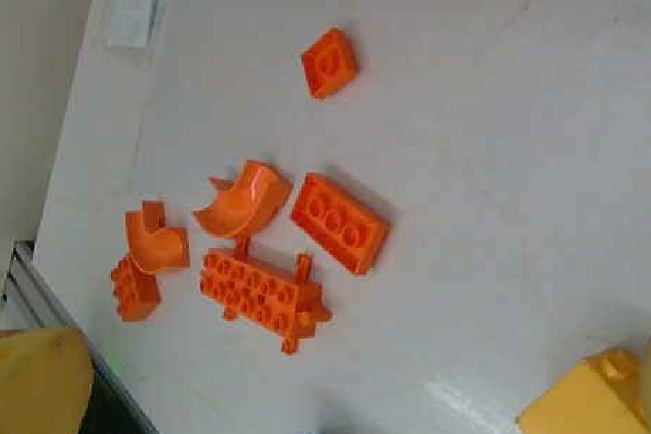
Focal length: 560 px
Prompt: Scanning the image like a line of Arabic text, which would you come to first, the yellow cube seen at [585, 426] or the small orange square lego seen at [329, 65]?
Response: The yellow cube

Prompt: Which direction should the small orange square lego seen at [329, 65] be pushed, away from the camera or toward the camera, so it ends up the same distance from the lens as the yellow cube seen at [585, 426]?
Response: Toward the camera

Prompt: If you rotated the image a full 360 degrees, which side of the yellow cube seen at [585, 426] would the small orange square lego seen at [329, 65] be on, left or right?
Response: Left

